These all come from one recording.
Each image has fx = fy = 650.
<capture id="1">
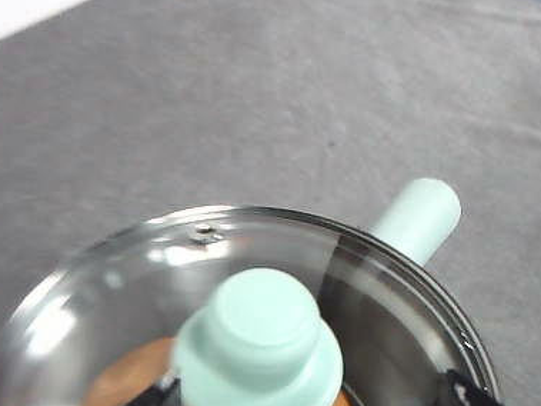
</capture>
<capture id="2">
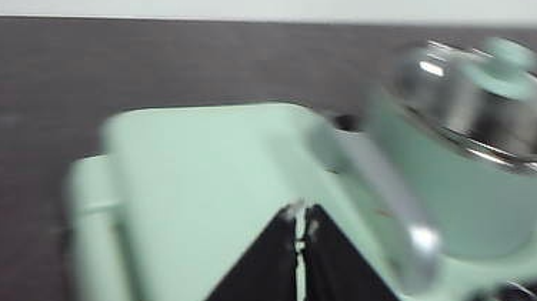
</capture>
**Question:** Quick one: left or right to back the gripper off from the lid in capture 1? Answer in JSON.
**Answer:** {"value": "right"}

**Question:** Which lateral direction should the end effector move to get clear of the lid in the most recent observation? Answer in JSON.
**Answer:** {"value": "left"}

